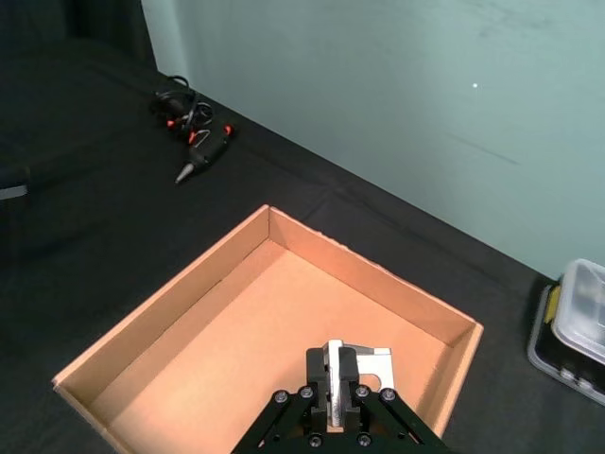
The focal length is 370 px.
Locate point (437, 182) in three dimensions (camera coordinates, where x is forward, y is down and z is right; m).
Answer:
(0.697, -0.086, 0.254)

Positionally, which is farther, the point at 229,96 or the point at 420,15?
the point at 229,96

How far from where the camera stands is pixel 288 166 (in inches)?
17.54

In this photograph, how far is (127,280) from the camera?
0.317 m

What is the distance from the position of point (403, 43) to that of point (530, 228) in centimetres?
37.6

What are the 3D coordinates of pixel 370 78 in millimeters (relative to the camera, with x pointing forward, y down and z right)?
(671, -271, 124)

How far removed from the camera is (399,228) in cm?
39.0

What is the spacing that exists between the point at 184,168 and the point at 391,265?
9.46 inches

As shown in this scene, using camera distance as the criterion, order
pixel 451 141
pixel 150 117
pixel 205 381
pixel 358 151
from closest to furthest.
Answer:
pixel 205 381, pixel 150 117, pixel 451 141, pixel 358 151

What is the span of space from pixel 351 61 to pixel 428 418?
612mm

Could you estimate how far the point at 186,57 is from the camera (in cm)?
98.4

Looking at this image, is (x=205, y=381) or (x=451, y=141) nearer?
(x=205, y=381)

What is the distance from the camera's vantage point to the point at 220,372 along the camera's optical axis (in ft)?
0.875

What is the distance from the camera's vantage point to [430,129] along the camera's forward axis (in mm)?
648

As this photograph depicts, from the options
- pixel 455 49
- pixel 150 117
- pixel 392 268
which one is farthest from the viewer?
pixel 455 49

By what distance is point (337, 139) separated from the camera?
2.622 ft

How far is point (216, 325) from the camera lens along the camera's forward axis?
0.958 ft

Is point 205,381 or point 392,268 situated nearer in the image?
point 205,381

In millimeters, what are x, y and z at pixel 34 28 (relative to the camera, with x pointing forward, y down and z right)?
(661, -356, -478)

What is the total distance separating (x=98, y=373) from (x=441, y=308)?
245 millimetres

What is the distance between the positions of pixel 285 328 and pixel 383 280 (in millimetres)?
88

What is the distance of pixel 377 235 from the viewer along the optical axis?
38.0cm

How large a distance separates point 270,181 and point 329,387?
310 mm
